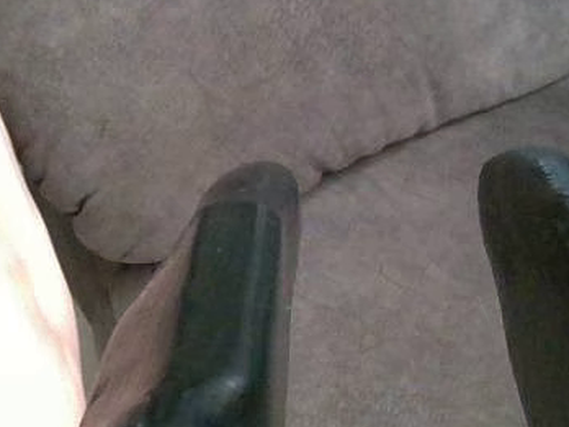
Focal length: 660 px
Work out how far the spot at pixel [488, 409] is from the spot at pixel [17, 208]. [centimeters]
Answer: 26.2 cm
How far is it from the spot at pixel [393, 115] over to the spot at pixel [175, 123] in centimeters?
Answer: 14.6 cm
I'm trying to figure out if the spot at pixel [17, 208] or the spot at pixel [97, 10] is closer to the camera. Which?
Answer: The spot at pixel [17, 208]
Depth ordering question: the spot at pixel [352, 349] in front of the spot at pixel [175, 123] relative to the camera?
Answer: No
